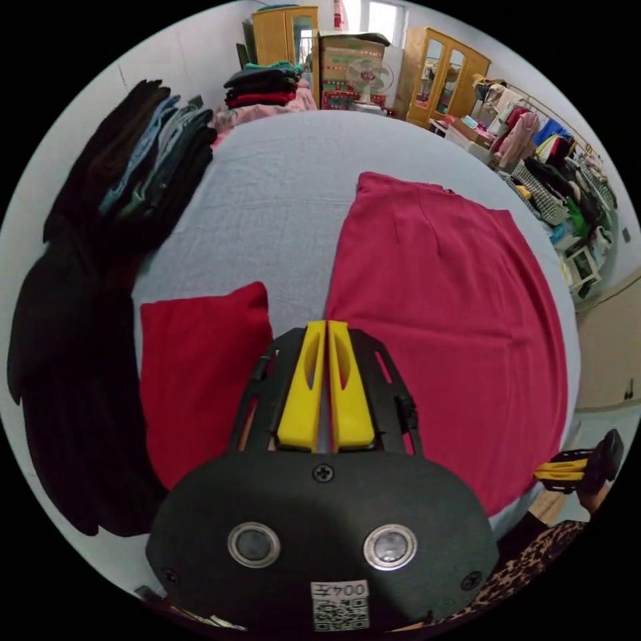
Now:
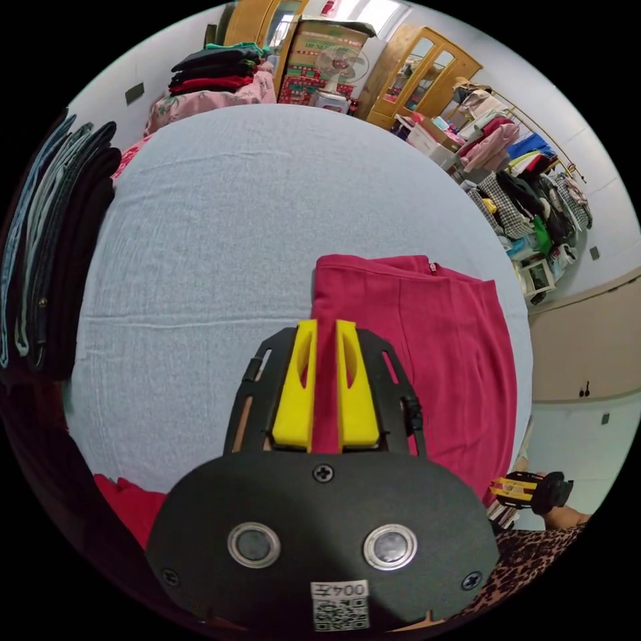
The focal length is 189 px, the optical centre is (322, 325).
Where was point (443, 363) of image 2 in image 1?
[470, 254]
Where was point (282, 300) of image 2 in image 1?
[345, 201]
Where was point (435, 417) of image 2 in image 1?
[473, 296]
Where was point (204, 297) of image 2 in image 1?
[295, 199]
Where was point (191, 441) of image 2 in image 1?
[267, 275]
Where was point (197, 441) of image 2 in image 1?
[272, 275]
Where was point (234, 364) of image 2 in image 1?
[312, 228]
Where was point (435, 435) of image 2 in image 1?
[477, 315]
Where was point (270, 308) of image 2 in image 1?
[337, 204]
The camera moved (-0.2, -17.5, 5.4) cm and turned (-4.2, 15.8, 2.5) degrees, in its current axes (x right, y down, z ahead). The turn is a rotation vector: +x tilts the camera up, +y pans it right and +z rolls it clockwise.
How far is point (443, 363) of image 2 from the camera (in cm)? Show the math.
In image 1: (470, 254)
Lens distortion: too large to triangulate
Depth by eye ≈ 20.1 cm
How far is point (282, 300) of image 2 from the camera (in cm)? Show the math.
In image 1: (345, 201)
Lens distortion: too large to triangulate
Depth by eye ≈ 17.1 cm
